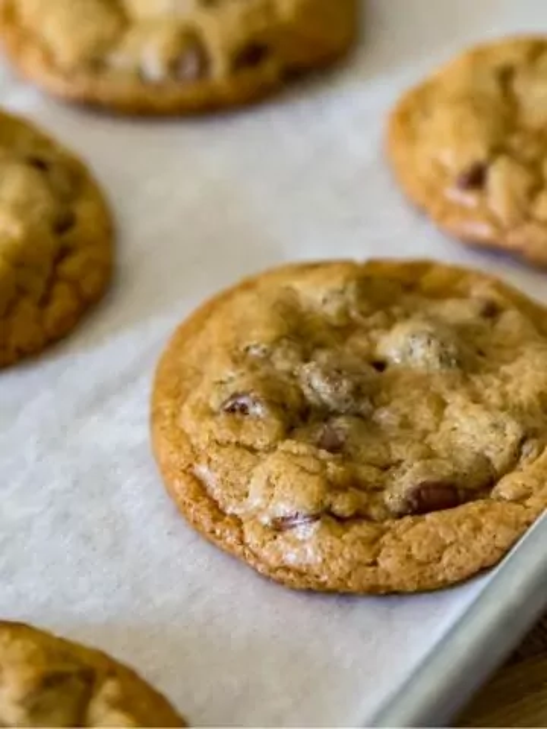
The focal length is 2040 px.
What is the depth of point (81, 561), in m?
0.398
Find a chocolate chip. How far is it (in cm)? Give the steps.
Pixel: (433, 497)
Edge pixels: (407, 501), (459, 495)
Size in pixels = sqrt((459 - 407)^2 + (501 - 495)^2) = 52 px
Real size ≈ 1.0 cm
Depth = focal length * real size / size in pixels = 2040 * 1.0 / 52 = 39.2 cm
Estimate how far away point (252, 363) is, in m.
0.418
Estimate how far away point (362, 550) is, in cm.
38.7
